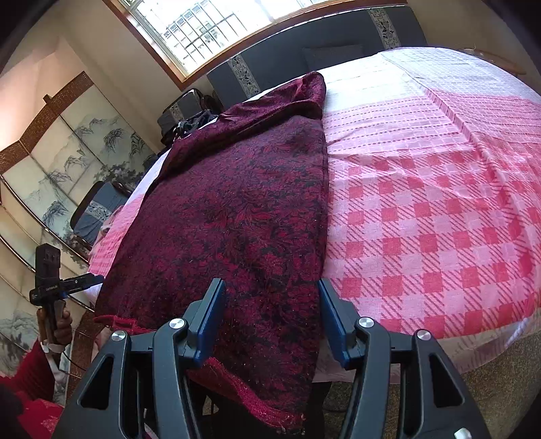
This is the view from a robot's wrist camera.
[request] How much farther from the viewer is the dark headboard at pixel (x=304, y=54) than the surface at (x=243, y=155), in millimeters?
[reply] about 613 millimetres
[request] what is distance of the surface at (x=166, y=74) to the camera
In millimeters, please.
[reply] about 1288 millimetres
[request] What distance is the surface at (x=445, y=194) from the camera at, in millimeters?
[reply] about 112 millimetres
[request] Who is nearer to the camera, the surface at (x=216, y=317) or the surface at (x=175, y=188)?
[reply] the surface at (x=216, y=317)
[request] Am I right that the surface at (x=357, y=328) is closer to the camera than the surface at (x=372, y=303), or not? Answer yes or no.
[reply] yes
[request] What is the Euclidean distance between the dark headboard at pixel (x=304, y=54) and the surface at (x=175, y=188), in millimeters?
[reply] about 1164 millimetres
[request] How long would a straight line from the surface at (x=216, y=317) to the surface at (x=372, y=303) be, in millimeters?
[reply] about 87 millimetres
